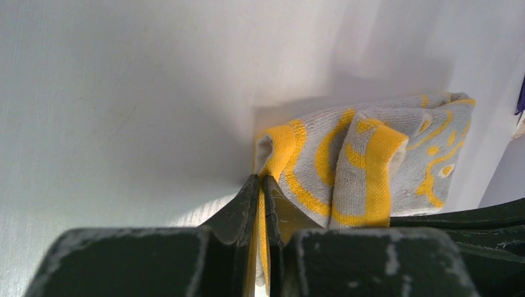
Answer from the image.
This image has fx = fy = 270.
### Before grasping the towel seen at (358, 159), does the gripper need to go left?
No

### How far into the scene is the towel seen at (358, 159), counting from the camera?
16.0 centimetres

